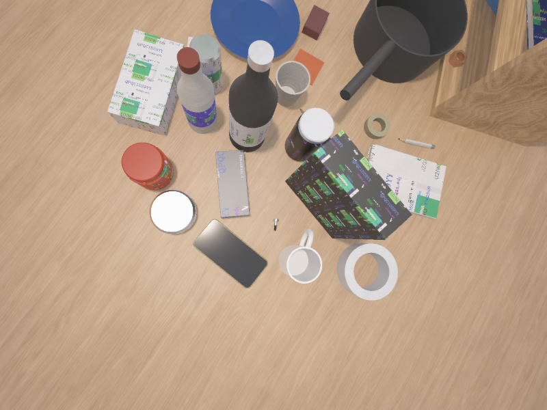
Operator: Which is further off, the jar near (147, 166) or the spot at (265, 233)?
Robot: spot at (265, 233)
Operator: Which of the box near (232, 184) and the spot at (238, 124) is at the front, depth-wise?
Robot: spot at (238, 124)
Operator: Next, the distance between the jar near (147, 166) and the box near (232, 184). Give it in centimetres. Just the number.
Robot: 16.0
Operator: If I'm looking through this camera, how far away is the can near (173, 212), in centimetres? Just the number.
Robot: 58.5
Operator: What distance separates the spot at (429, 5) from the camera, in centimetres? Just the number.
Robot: 69.6
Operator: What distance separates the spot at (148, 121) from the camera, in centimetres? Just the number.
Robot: 57.3
